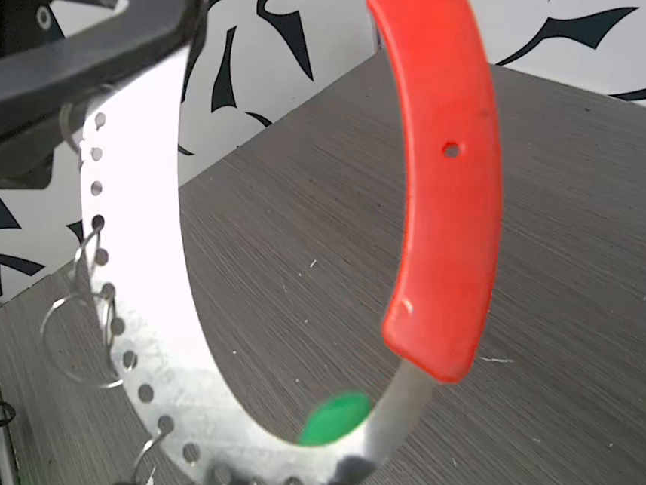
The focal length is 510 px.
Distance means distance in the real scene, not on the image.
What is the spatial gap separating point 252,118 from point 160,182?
692mm

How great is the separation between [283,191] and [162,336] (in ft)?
1.68

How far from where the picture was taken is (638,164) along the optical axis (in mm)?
550

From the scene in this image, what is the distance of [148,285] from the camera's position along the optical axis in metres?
0.12

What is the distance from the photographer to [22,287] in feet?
2.15

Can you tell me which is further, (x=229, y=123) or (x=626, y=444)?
(x=229, y=123)

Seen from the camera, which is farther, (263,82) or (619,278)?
(263,82)

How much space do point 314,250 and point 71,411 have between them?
28.5 cm

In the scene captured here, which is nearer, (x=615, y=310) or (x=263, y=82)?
(x=615, y=310)

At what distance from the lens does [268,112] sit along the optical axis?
796 millimetres

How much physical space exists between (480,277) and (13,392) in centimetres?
53.6

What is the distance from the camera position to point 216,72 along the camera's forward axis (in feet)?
2.32

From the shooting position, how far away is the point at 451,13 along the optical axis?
105 millimetres

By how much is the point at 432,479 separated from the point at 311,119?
0.47 metres

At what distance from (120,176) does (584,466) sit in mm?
367

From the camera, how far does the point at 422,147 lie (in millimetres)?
105

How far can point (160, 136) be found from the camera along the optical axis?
0.382 ft

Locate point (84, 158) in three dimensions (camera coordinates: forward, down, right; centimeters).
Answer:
(11.7, -2.0, -6.0)

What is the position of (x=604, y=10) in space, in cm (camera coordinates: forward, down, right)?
(61.0, -24.0, 29.9)

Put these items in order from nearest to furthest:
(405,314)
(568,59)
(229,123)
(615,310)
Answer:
(405,314) < (615,310) < (568,59) < (229,123)

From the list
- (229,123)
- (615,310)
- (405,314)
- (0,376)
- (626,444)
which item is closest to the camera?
(405,314)

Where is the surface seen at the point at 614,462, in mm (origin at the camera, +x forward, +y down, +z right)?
(374, 131, 181)

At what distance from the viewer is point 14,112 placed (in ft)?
0.36
